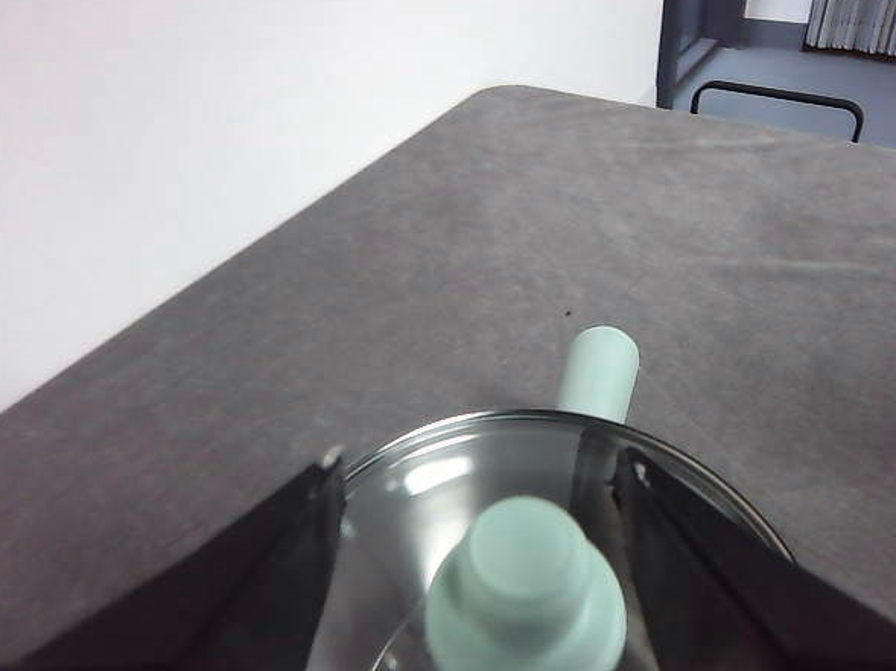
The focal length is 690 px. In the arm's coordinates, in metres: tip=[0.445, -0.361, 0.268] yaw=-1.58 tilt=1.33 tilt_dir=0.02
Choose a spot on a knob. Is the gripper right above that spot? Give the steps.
Knob: at (527, 581)
Going straight down, the gripper lands at: (518, 653)
Error right in the picture ≈ 0.003 m
Error up in the picture ≈ 0.010 m
Picture right, in the arm's axes = (cos(yaw), sin(yaw)) = (cos(-1.58), sin(-1.58)) = (-0.009, -1.000)
Picture up, in the arm's axes = (-sin(yaw), cos(yaw)) = (1.000, -0.009)
Move = error right · picture right + error up · picture up = 0.003 · (-0.009, -1.000) + 0.010 · (1.000, -0.009) = (0.010, -0.003) m
Target = tip + move = (0.445, -0.361) + (0.010, -0.003) = (0.455, -0.364) m
Length of the move = √(0.010² + (-0.003)²) = 0.010 m
Lined up (within 0.02 m)? 0.010 < 0.02, so yes
